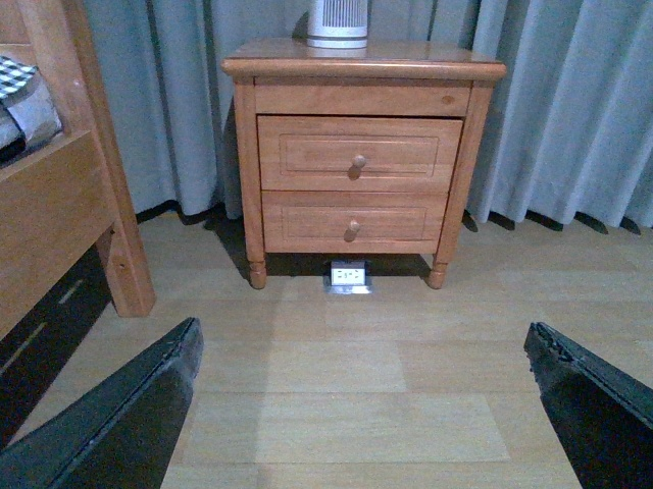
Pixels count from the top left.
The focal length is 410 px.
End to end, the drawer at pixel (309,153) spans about 37 cm.
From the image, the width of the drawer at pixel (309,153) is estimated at 14 cm.
